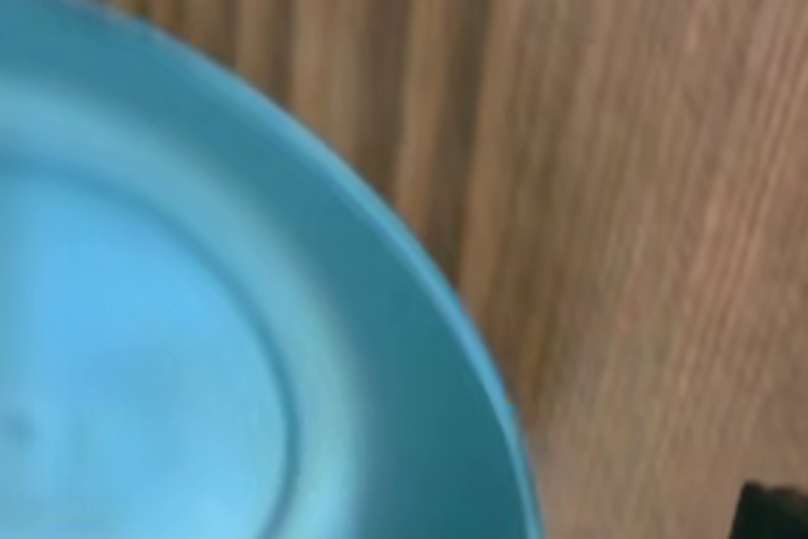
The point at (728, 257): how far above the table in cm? 0.0 centimetres
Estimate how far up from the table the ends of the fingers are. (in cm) 7.9 centimetres
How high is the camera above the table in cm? 15.8 centimetres
